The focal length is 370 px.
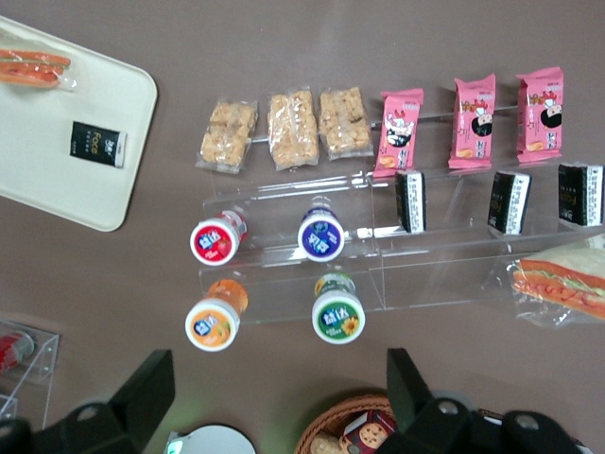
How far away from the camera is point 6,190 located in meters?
0.596

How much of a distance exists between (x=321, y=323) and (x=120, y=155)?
1.369 ft

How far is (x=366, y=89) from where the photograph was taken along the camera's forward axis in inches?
21.70

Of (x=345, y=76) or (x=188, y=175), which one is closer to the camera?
(x=345, y=76)

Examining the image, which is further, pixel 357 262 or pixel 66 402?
pixel 66 402

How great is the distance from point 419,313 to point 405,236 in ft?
0.452

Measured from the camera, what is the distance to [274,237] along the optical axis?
600 millimetres

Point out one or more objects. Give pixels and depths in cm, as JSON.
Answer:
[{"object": "green gum", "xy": [338, 317], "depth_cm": 37.8}]

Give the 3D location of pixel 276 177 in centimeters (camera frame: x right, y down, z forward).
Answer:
(-4.8, -8.0, 58.0)

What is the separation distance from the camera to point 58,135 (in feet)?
1.891

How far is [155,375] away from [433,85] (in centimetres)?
55.6

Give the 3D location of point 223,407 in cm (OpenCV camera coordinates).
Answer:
(-15.3, 33.1, 66.7)

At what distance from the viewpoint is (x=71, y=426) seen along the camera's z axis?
0.299 ft

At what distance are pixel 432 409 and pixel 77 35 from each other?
681 millimetres

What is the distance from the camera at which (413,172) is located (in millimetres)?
439

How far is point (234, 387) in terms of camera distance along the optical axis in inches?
25.92

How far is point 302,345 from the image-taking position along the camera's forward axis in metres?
0.639

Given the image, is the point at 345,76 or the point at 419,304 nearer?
the point at 345,76
